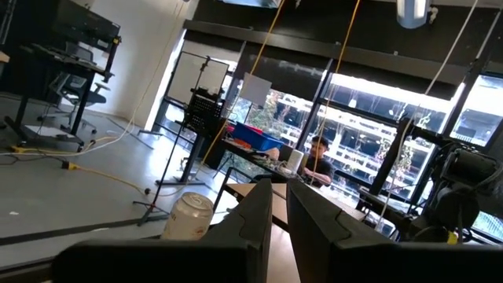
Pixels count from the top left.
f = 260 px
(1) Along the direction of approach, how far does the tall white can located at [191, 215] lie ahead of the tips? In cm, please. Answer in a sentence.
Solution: The axial distance from the jaws to the tall white can located at [191, 215] is 23 cm.
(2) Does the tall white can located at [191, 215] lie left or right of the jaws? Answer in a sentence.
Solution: Measured against the claw, the tall white can located at [191, 215] lies left.
